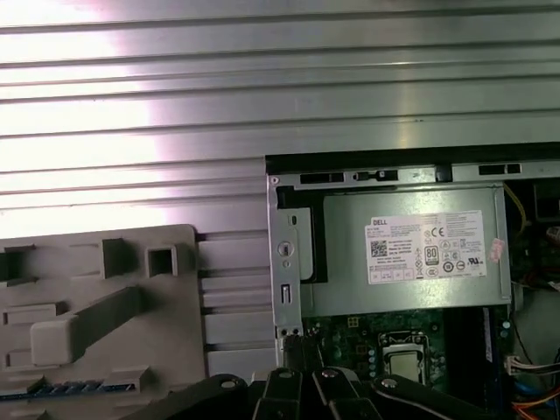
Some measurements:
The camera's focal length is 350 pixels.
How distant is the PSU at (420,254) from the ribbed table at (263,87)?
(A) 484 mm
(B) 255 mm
(B)
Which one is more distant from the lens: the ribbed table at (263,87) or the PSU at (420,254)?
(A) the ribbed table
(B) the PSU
(A)
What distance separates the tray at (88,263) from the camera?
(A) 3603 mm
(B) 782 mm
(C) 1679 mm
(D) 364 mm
(D)
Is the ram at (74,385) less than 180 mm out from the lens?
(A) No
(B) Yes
(A)
